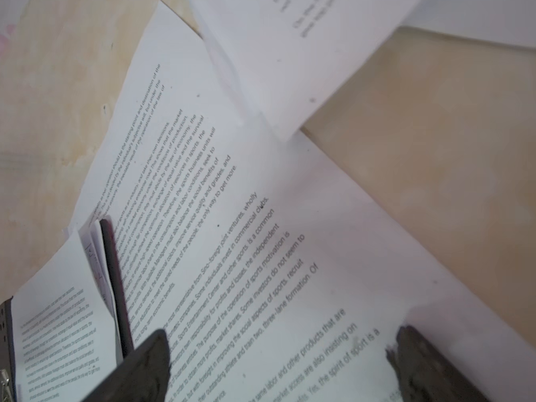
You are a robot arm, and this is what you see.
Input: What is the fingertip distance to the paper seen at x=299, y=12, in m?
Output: 0.122 metres
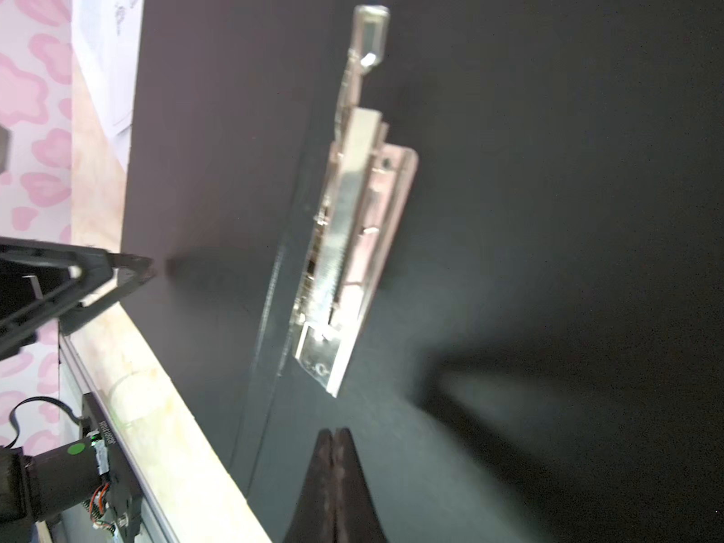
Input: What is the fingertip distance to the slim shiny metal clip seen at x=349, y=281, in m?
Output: 0.055 metres
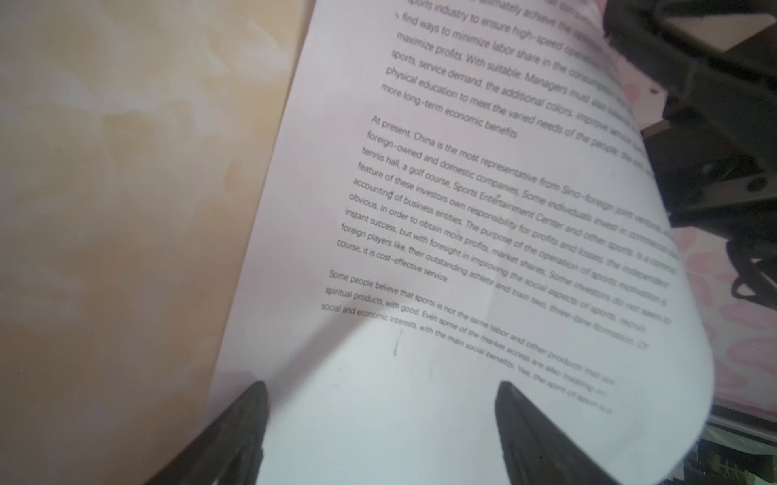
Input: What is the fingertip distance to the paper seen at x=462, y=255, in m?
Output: 0.064 metres
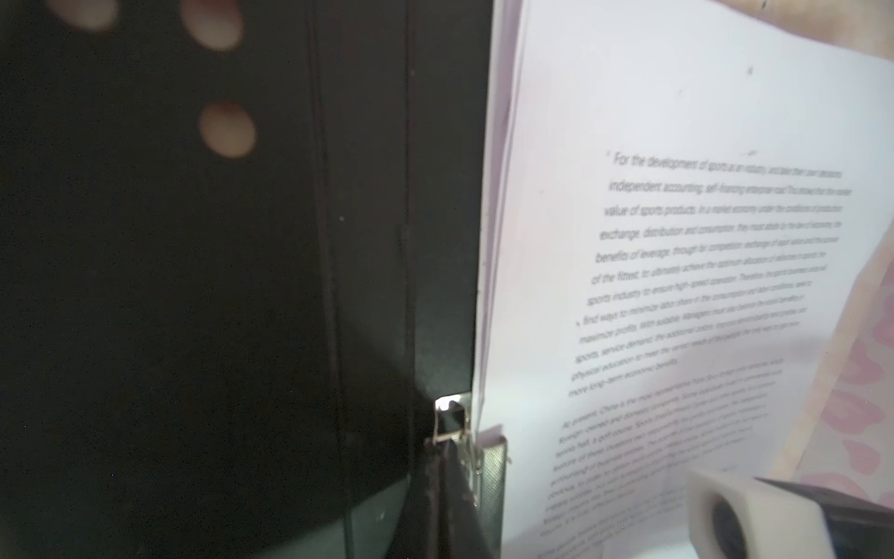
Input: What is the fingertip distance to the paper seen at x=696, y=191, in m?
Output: 0.127 metres
